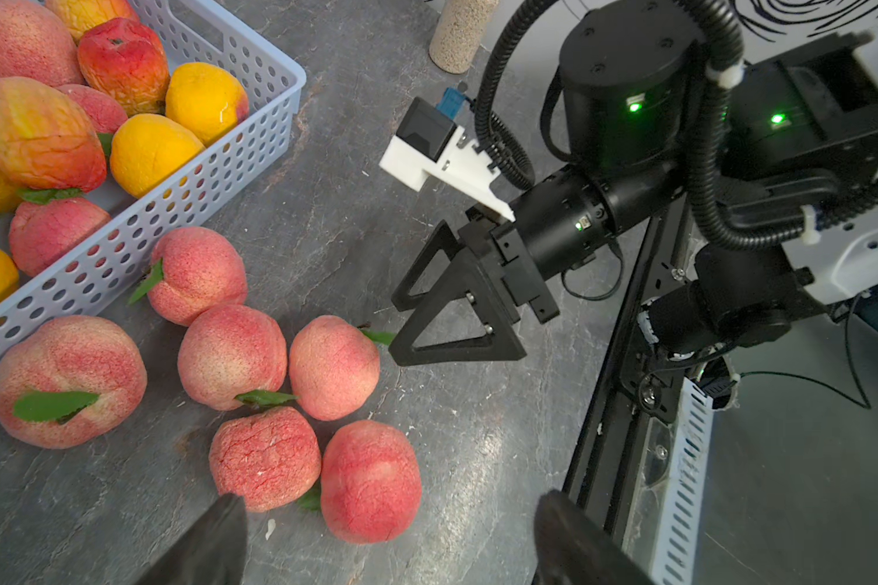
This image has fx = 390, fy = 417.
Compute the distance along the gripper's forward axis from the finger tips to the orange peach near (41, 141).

about 0.195 m

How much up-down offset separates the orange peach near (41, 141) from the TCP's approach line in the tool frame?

up by 0.053 m

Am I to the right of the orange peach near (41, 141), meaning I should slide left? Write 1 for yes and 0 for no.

1

